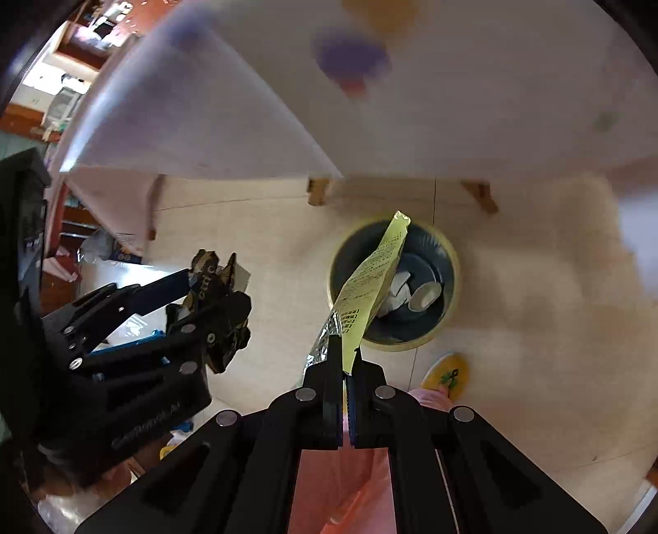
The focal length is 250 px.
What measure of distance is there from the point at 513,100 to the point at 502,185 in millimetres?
684

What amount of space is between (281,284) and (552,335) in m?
0.865

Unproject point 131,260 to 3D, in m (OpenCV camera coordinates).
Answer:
(-1.242, -0.107, 1.138)

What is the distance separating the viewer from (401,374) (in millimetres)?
666

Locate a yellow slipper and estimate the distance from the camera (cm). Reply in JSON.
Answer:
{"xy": [446, 376], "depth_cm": 59.8}

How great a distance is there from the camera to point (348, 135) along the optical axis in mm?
145

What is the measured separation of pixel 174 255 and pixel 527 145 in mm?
1282

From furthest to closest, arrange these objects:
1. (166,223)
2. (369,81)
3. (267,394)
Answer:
(166,223) → (267,394) → (369,81)

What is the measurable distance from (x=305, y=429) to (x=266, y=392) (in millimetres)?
845

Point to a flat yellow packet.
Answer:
(370, 279)

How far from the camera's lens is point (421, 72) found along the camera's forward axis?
7.9 centimetres

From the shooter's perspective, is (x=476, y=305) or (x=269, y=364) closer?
(x=476, y=305)

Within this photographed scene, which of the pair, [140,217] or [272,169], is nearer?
[272,169]

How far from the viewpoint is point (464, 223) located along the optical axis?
2.077 ft

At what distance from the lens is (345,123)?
131mm

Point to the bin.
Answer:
(446, 284)

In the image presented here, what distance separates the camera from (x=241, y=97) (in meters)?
0.108

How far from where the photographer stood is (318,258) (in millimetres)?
768

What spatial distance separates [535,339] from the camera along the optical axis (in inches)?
21.36

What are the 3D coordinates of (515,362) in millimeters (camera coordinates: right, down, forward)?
(501, 240, 560)
